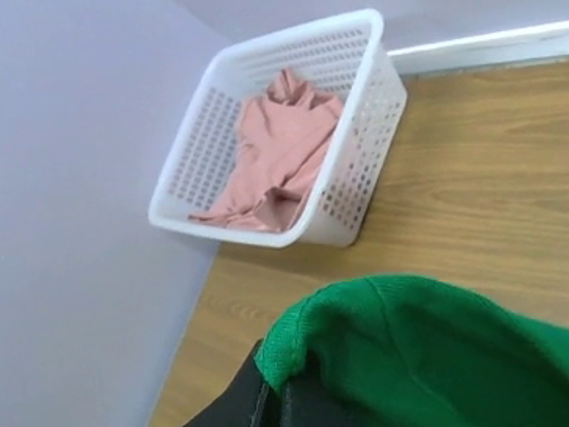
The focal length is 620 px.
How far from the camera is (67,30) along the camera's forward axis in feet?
2.612

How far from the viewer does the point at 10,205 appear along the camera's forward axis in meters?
0.761

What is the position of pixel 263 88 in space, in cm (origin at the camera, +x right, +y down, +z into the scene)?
(-2.8, -17.0, 87.3)

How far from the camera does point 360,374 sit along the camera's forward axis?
134mm

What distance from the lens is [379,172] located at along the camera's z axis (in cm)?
67.7

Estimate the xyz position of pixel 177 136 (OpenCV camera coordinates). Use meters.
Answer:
(-0.148, -0.104, 0.878)

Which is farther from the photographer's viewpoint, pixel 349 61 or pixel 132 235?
pixel 132 235

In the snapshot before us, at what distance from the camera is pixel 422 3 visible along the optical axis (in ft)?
2.105

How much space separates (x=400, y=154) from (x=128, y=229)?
386 millimetres

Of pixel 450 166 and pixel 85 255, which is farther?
pixel 85 255

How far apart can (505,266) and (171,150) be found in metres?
0.507

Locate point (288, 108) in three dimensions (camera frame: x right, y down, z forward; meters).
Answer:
(0.005, -0.128, 0.784)

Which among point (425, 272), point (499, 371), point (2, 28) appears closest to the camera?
point (499, 371)

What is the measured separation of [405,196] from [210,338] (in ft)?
1.065

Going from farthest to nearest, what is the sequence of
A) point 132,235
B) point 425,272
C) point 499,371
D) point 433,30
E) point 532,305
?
point 132,235
point 433,30
point 425,272
point 532,305
point 499,371

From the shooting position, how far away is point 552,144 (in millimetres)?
537

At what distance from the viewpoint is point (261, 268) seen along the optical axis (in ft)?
2.552

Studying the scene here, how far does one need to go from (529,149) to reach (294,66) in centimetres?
33.2

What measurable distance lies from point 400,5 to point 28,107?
0.455 metres

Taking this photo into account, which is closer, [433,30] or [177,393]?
[433,30]

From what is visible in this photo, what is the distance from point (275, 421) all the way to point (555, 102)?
538 millimetres

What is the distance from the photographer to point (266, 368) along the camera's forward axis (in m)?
0.119

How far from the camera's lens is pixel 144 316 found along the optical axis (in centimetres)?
85.8
